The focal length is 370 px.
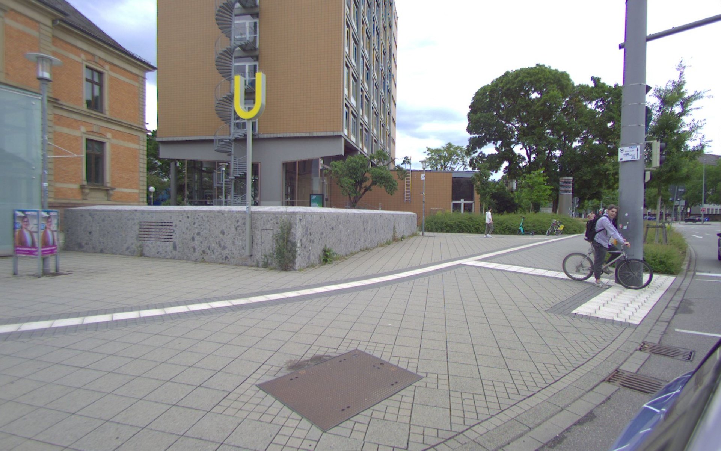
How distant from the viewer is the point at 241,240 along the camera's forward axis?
29.8ft

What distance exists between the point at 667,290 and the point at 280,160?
2888 centimetres

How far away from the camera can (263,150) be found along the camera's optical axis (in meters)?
33.0

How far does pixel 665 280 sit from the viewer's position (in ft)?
29.1

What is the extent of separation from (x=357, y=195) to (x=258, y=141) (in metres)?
10.1

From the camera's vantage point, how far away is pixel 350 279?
7.68m

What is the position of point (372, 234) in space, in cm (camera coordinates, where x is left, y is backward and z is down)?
(-62, -1389, 46)

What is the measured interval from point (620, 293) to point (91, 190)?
1009 inches

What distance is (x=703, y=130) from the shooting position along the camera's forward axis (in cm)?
1454

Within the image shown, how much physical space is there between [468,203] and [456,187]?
97.5 inches

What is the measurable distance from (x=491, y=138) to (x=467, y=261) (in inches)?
1934

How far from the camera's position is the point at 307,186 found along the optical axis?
3629 centimetres

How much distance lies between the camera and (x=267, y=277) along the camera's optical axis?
773 cm

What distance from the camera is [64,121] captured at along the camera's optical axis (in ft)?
66.8

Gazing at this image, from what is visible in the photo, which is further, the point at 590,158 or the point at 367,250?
the point at 590,158

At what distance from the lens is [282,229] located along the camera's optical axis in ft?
28.2

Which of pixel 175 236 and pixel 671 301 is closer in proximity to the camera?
pixel 671 301

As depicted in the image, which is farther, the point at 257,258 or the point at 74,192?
the point at 74,192

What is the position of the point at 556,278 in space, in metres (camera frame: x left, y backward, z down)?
(-4.65, -8.62, 1.28)

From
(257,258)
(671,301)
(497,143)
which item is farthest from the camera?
(497,143)

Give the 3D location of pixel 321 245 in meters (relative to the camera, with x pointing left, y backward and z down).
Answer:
(0.89, -9.78, 0.61)

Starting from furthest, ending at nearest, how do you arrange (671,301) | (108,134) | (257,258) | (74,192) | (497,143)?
(497,143) → (108,134) → (74,192) → (257,258) → (671,301)

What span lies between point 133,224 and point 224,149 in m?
21.9
